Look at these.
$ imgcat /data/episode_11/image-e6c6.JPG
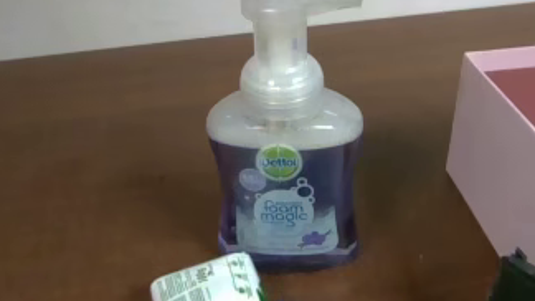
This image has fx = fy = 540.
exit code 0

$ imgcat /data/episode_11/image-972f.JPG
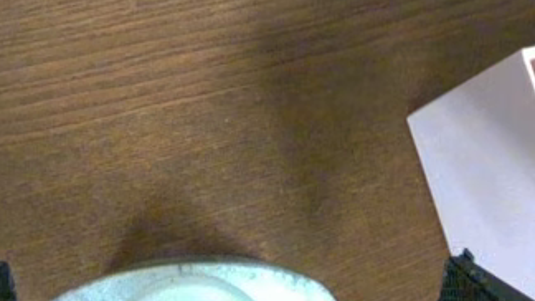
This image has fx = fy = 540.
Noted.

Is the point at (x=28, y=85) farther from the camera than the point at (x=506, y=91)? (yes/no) yes
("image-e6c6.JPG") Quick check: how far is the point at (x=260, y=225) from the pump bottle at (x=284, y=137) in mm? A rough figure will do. 63
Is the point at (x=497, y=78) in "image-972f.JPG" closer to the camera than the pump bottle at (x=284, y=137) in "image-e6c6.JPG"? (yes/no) yes
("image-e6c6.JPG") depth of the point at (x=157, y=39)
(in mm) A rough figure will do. 611
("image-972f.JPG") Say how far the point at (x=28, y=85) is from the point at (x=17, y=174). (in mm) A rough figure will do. 42
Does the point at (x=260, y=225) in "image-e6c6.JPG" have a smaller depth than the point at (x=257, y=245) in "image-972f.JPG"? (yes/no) no
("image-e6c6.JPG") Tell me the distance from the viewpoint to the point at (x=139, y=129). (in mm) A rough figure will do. 460
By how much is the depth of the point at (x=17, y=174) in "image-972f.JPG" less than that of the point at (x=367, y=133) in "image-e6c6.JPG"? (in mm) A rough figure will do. 204
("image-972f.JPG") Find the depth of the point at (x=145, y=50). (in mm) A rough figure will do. 252
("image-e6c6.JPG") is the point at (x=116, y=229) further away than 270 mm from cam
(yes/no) yes
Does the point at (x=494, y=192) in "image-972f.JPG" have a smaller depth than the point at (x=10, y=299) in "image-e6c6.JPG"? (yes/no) yes
